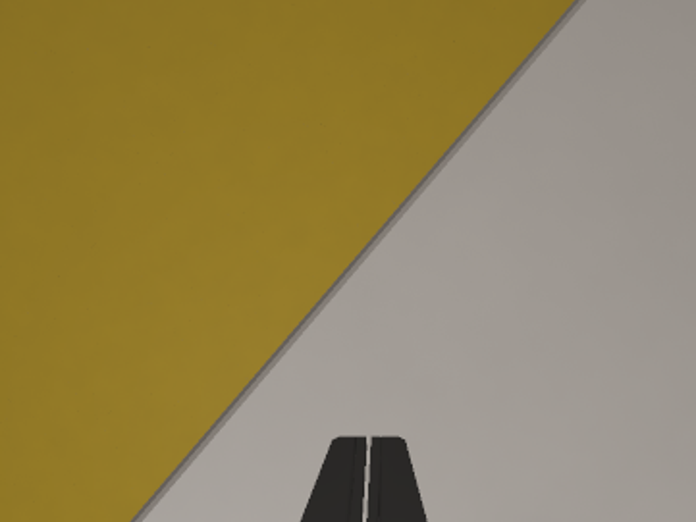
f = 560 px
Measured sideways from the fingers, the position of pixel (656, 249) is 11.7 cm to the right.
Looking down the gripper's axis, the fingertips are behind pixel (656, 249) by 11.8 cm.
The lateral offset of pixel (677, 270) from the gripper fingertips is 12.6 cm to the right.
